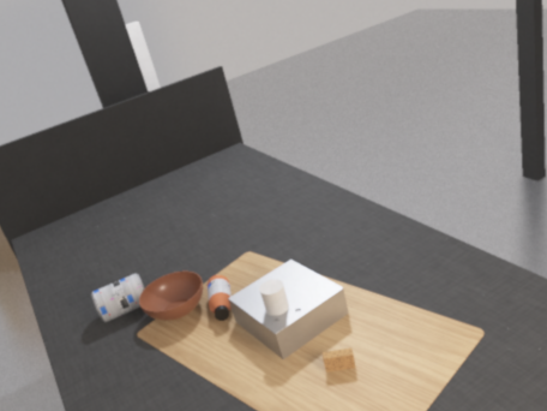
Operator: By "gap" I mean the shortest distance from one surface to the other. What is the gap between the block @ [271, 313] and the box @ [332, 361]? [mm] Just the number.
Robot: 71
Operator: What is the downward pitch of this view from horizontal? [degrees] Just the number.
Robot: 26
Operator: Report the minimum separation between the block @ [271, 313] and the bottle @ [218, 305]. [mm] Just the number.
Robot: 8
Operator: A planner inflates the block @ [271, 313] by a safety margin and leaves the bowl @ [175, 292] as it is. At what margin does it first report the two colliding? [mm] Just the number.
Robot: 88
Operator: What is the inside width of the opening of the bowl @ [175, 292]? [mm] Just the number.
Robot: 138
